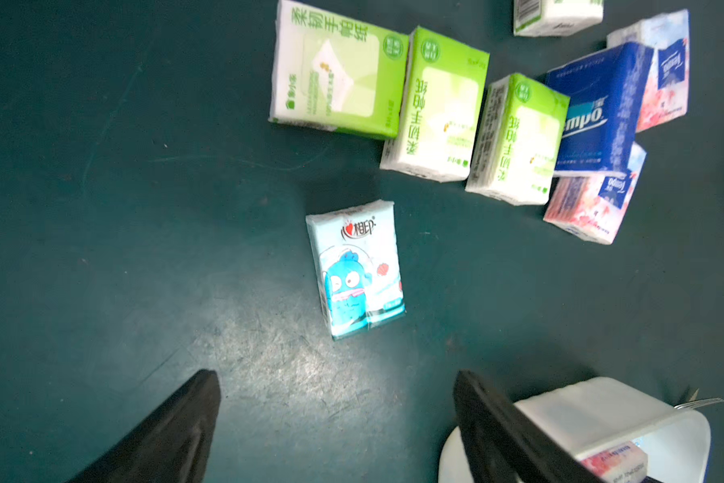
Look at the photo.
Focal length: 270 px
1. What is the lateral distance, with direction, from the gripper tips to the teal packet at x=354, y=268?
1.0 centimeters right
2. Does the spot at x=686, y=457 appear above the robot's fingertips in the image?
no
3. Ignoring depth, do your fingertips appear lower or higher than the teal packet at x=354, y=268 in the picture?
lower
